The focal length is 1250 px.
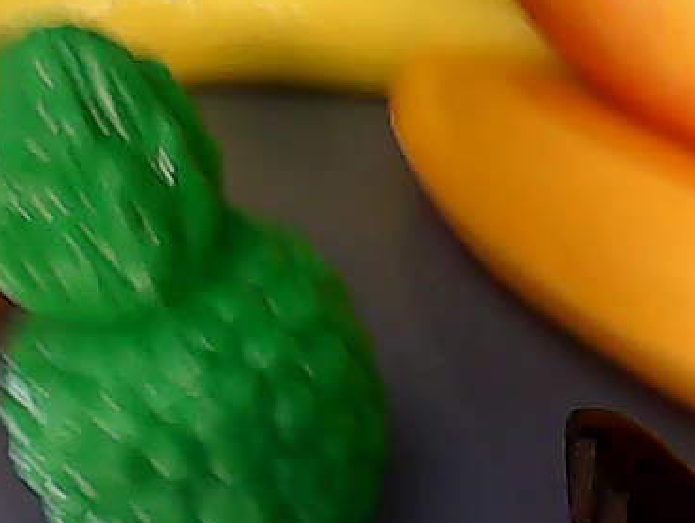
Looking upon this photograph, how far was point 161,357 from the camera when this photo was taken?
121 millimetres

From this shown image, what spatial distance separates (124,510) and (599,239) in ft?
0.226

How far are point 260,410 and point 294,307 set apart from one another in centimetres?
1.1

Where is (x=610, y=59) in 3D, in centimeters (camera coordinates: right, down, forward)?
(3.4, -2.6, 15.7)

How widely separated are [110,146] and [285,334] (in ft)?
0.087

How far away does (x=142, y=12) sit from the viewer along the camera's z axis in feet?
0.749

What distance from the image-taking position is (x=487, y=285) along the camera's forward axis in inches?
7.51

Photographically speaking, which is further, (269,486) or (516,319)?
(516,319)

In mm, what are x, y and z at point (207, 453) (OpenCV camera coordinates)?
(-14, 19, 123)

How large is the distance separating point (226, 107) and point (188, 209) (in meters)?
0.125

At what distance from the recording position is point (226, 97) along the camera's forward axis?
24.1cm

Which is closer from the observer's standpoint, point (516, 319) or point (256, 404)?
point (256, 404)

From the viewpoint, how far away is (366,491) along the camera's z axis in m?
0.136

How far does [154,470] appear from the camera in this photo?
0.407 feet

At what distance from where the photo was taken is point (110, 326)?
0.122 meters

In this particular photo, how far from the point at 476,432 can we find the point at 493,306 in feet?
0.087

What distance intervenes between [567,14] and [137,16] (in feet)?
0.319

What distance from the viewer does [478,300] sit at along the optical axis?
0.188 m

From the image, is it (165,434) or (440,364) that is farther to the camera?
(440,364)

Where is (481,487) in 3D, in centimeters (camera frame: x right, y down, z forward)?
(1.7, 2.9, 15.8)

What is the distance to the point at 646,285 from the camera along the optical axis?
153mm
